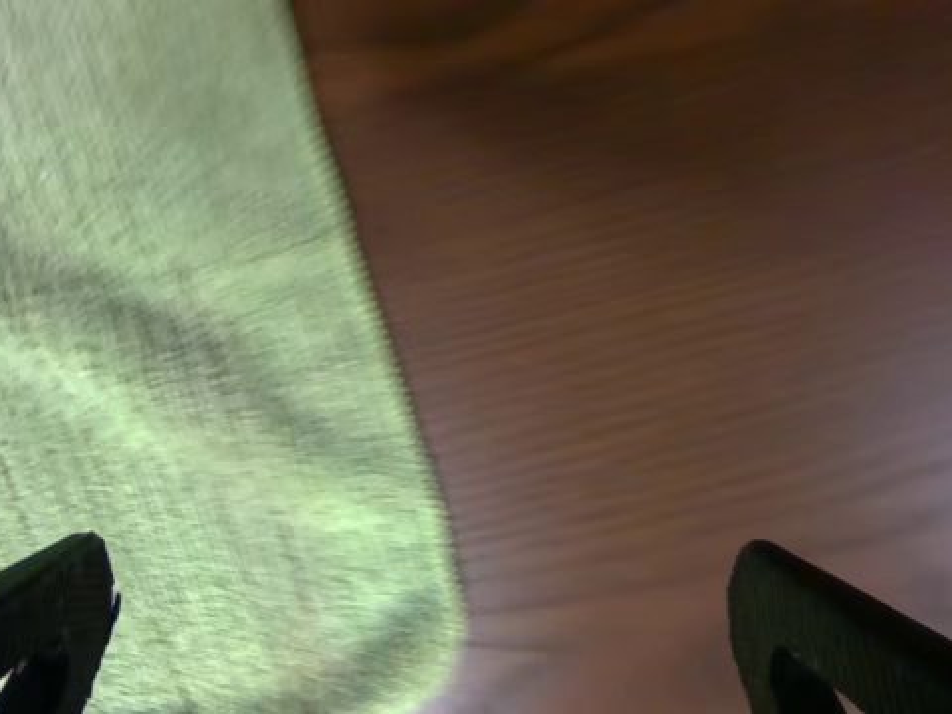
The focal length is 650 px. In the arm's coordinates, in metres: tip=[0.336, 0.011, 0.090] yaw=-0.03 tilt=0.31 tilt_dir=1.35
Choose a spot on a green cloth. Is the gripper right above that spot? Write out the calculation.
Green cloth: at (92, 359)
Where the gripper would land: (395, 428)
Error right in the picture: about -0.088 m
Error up in the picture: about 0.020 m
Picture right, in the arm's axes = (cos(yaw), sin(yaw)) = (cos(-0.03), sin(-0.03)) = (1.000, -0.030)
Picture up, in the arm's axes = (-sin(yaw), cos(yaw)) = (0.030, 1.000)
Move = error right * picture right + error up * picture up = -0.088 * (1.000, -0.030) + 0.020 * (0.030, 1.000) = (-0.087, 0.023) m
Target = tip + move = (0.336, 0.011) + (-0.087, 0.023) = (0.249, 0.034) m
Length of the move = sqrt((-0.087)^2 + 0.023^2) = 0.090 m
Lined up (within 0.02 m)? 0.090 >= 0.02, so no
